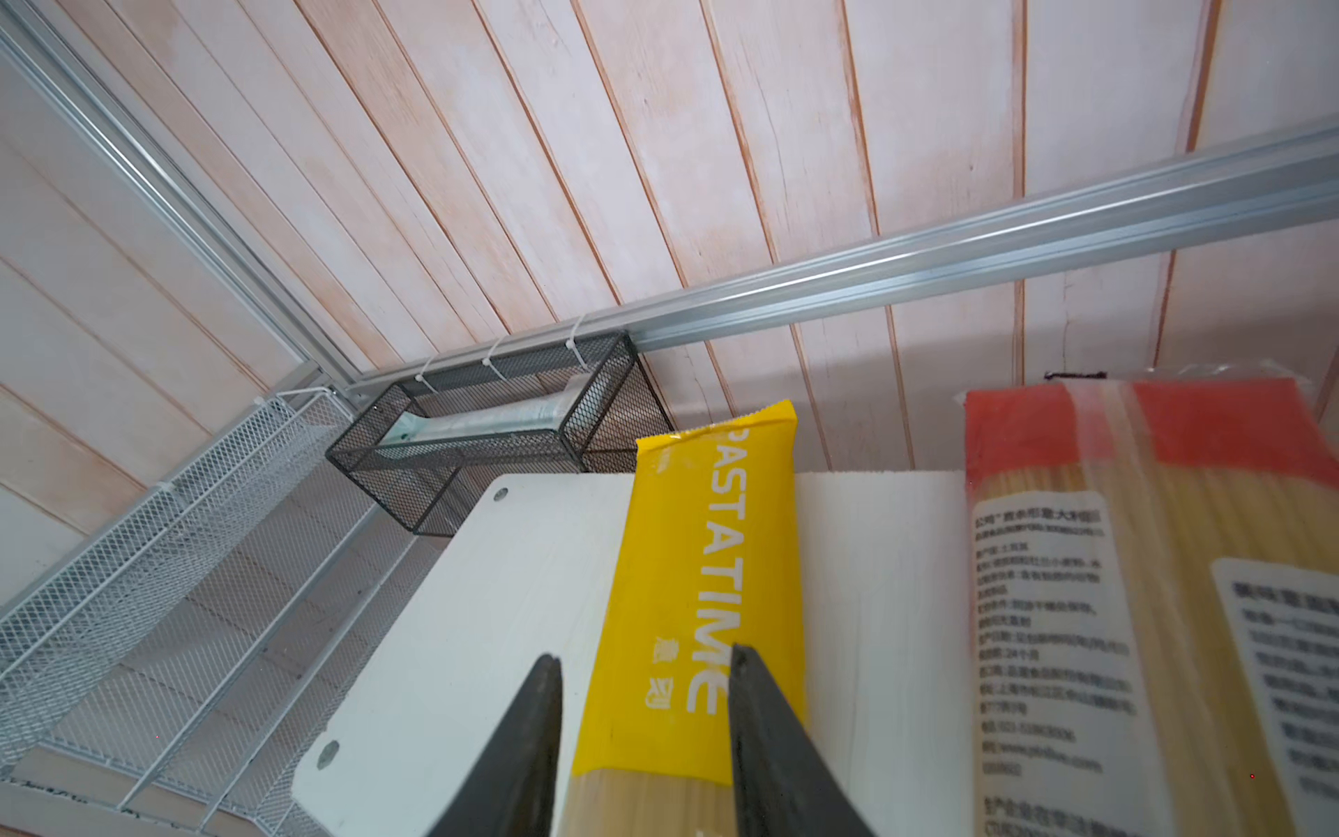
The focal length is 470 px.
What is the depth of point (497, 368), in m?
0.457
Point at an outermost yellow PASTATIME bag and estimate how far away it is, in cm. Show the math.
Position in the image: (704, 594)
Opposite edges: (609, 604), (802, 644)
Apparent span = sqrt((802 - 609)^2 + (644 - 604)^2) = 197 px
True span ≈ 7.3 cm
Distance = focal length * true span / apparent span = 470 * 7.3 / 197 = 17.4 cm
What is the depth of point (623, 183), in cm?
34.9
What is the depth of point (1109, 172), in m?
0.245
